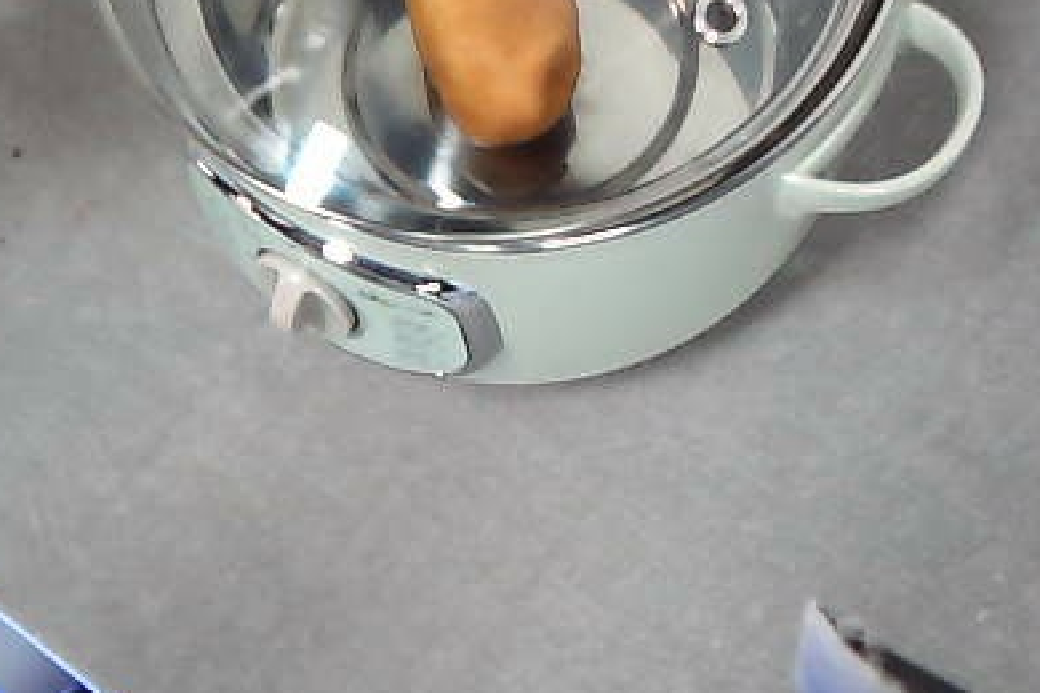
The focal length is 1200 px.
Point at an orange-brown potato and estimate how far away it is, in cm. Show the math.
Pixel: (494, 27)
Edges: (414, 42), (577, 15)
Span in the image = sqrt((577 - 414)^2 + (42 - 15)^2) = 165 px
Physical span: about 5.6 cm
Distance = focal length * physical span / span in the image = 1200 * 5.6 / 165 = 40.7 cm
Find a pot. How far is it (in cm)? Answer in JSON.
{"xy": [657, 283], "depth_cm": 37.9}
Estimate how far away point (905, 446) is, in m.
0.448
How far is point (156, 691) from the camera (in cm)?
45.3
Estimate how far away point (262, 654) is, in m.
0.452
